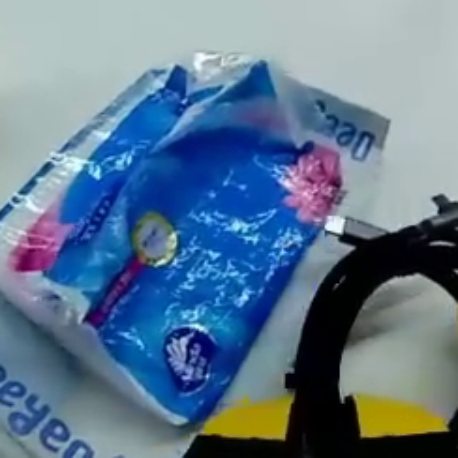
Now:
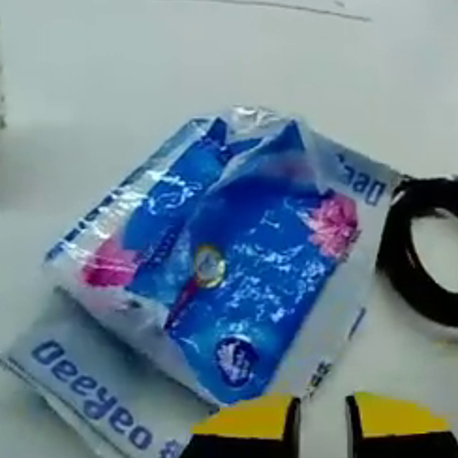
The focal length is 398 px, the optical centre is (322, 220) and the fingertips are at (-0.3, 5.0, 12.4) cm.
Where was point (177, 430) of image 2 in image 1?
[123, 445]
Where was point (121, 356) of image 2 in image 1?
[56, 356]
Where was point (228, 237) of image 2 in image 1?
[180, 203]
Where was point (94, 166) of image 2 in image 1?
[42, 133]
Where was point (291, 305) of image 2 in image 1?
[260, 283]
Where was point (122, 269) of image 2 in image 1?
[55, 248]
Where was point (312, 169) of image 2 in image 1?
[287, 119]
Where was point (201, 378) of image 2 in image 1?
[145, 381]
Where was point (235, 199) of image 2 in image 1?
[191, 157]
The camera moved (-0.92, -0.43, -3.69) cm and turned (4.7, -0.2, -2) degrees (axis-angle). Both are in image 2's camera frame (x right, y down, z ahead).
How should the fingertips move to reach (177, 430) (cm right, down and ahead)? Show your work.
In image 1: (123, 445)
Lens distortion: too large to triangulate
Estimated depth ≈ 13.1 cm
Right of the camera ≈ -5.6 cm
Down from the camera ≈ 8.1 cm
Offset = (right, down, depth) − fingertips = (-5.6, 8.1, 13.1) − (-0.3, 5.0, 12.4) = (-5.3, 3.1, 0.7) cm
Would closing now pinch that exact spot? no
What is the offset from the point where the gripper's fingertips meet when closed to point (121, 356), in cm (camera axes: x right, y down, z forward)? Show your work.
In image 1: (56, 356)
Lens distortion: too large to triangulate
Estimated depth ≈ 14.0 cm
Right of the camera ≈ -8.2 cm
Down from the camera ≈ 5.5 cm
Offset = (right, down, depth) − fingertips = (-8.2, 5.5, 14.0) − (-0.3, 5.0, 12.4) = (-7.9, 0.5, 1.6) cm
Would closing now pinch that exact spot? no
